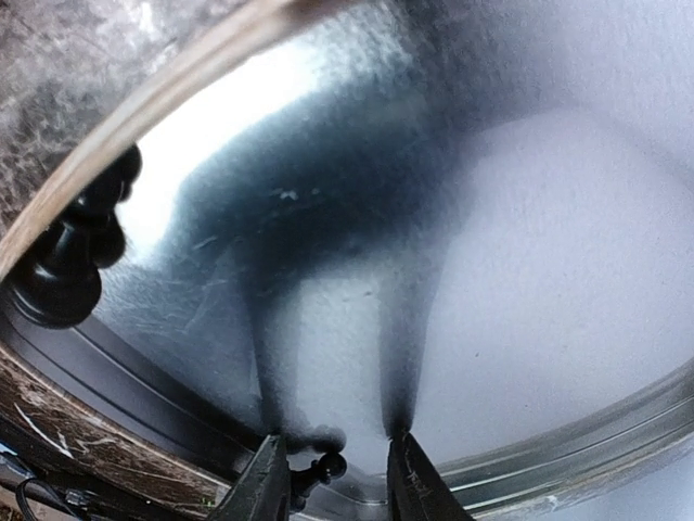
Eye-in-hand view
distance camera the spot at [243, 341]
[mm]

Roughly 66mm.

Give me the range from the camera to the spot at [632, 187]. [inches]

The camera is 1.7in from the spot at [632, 187].

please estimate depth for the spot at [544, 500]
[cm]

I'd estimate 18.2cm.

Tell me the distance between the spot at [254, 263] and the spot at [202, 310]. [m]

They're about 0.015m apart.

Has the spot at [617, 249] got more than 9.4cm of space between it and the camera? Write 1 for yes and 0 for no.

0

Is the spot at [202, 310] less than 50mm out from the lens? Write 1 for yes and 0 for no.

0

